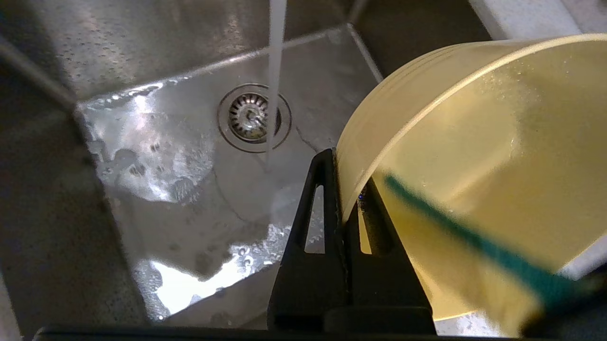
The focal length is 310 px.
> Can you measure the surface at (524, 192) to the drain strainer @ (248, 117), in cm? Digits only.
43.6
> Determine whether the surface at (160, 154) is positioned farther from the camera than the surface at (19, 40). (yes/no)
yes
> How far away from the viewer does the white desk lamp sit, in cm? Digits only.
can't see any white desk lamp
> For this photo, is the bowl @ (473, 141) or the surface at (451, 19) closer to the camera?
bowl @ (473, 141)
